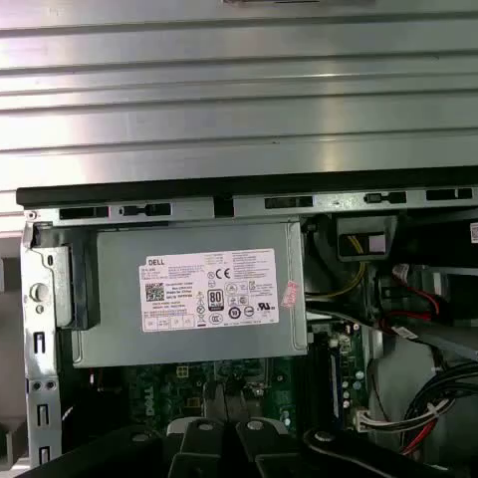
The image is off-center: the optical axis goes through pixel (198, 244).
**Find the power supply in the camera frame (x right, y down, z forward) and report its coordinates in mm.**
(1, 28, 224)

